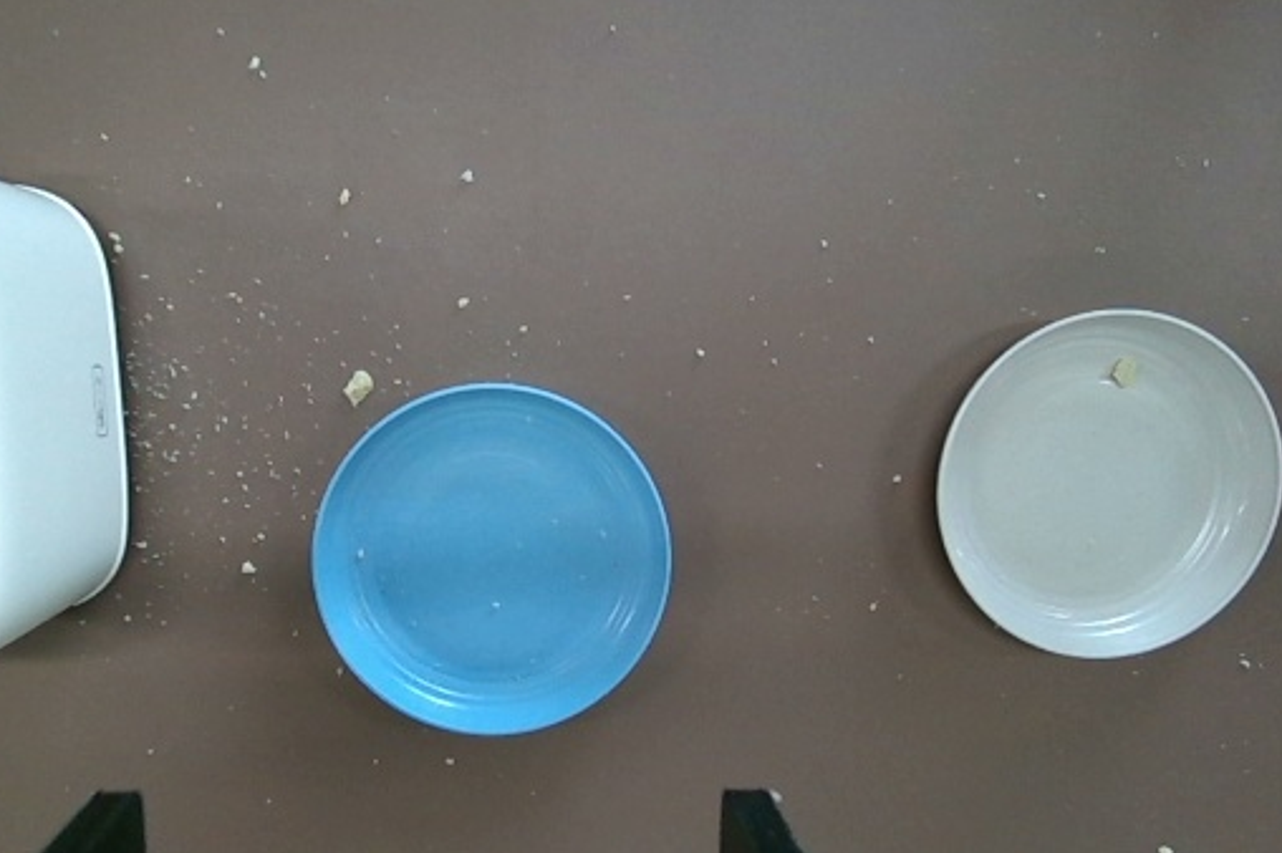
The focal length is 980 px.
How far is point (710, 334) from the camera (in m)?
0.552
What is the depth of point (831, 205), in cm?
54.6
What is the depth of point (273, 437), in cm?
55.4
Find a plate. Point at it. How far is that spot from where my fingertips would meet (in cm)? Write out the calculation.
Where the fingertips would meet: pixel (436, 812), depth: about 16.4 cm
Plate: pixel (1114, 468), depth: about 55.5 cm
Forward = object depth - fingertip depth = 55.5 - 16.4 = 39.1 cm
Right of the fingertips: about 36.3 cm
Down from the fingertips: about -4.8 cm
Straight-line distance = sqrt(forward^2 + right^2 + down^2) = sqrt(39.1^2 + 36.3^2 + (-4.8)^2) = 53.6 cm
